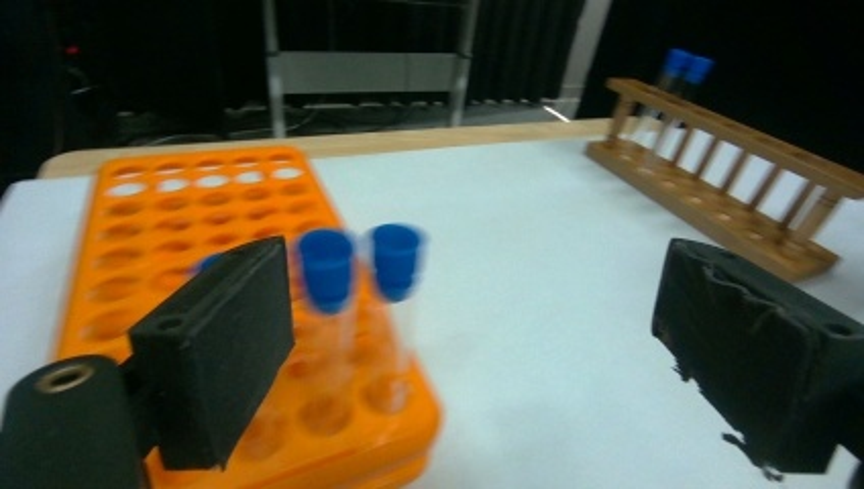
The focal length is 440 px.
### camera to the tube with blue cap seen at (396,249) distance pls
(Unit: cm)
12.6 centimetres

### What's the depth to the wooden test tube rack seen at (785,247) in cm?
34.6 centimetres

